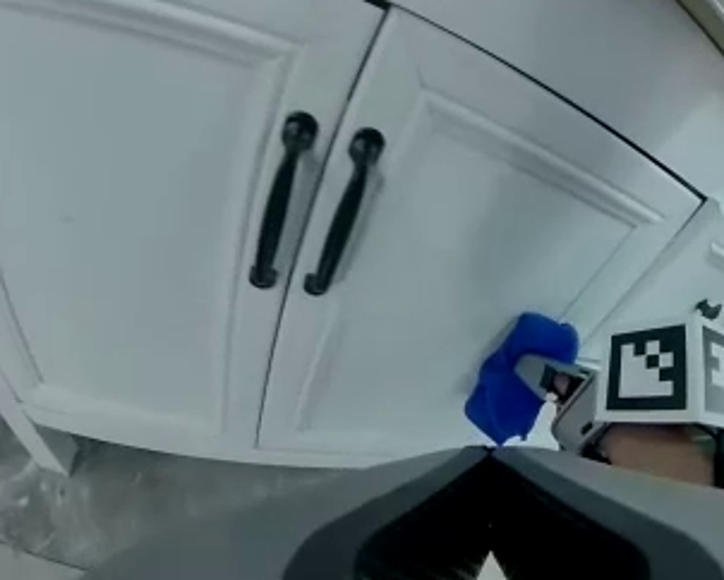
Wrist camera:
the surface at (315,89) camera range:
0.18 metres
spatial distance the surface at (660,204) to the surface at (221,365):
0.40 metres
farther from camera (the surface at (341,432) vs the surface at (660,204)):
The surface at (341,432)
the surface at (571,101) distance from viewpoint:
0.18 metres
distance camera to the surface at (694,82):
0.15 metres
